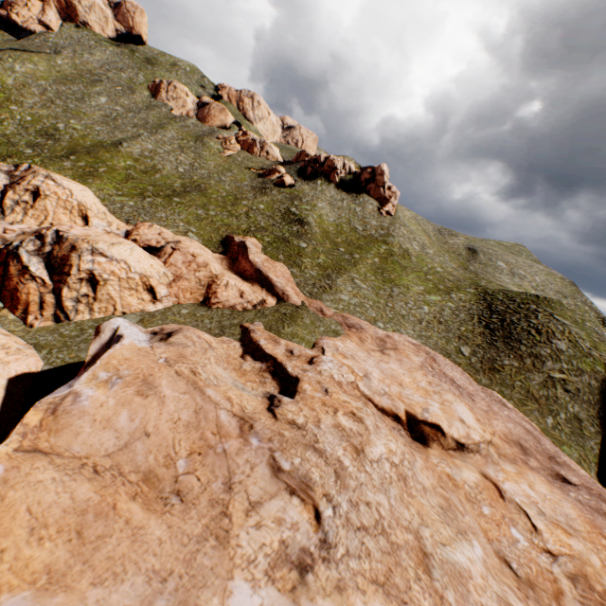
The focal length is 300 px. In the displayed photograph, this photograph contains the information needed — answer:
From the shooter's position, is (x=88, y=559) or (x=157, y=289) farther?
(x=157, y=289)

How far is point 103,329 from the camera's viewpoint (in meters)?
19.8

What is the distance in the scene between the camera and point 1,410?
18922 millimetres

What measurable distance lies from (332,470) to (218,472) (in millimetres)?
5369

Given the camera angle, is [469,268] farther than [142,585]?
Yes

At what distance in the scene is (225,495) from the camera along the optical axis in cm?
1311

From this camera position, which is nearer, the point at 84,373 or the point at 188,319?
the point at 84,373

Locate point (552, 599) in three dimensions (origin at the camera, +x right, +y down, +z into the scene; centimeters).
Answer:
(1164, 1385, 1413)

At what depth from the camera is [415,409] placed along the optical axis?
22.5 metres

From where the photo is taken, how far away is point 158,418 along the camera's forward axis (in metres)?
15.5

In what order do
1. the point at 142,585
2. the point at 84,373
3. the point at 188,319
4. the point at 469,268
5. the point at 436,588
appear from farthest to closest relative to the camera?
the point at 469,268
the point at 188,319
the point at 84,373
the point at 436,588
the point at 142,585

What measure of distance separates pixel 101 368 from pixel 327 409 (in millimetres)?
12943

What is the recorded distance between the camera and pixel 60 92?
223 feet

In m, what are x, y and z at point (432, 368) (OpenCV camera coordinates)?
(12.48, 6.35, 29.25)

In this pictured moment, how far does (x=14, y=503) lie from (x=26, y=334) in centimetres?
1973

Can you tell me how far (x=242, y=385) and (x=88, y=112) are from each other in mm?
80356

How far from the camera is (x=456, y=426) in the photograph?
2230cm

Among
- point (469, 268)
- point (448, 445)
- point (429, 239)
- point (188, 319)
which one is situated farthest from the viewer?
point (429, 239)

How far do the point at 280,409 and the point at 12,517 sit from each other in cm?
1113

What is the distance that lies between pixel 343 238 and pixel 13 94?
72876 millimetres

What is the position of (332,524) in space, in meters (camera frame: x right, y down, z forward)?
(1.26, 9.37, 12.84)

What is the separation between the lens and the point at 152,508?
39.7 feet

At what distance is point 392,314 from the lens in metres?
38.0
